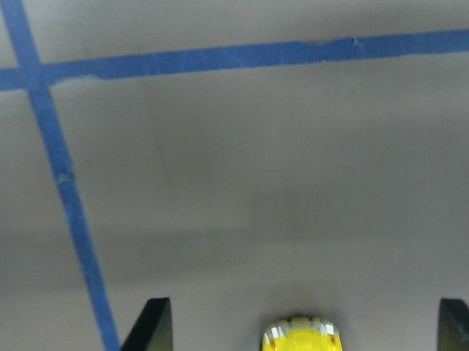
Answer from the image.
[request] What's the approach-axis offset to the car from the fingertips? Measure in centimeters.
[reply] 5.8 cm.
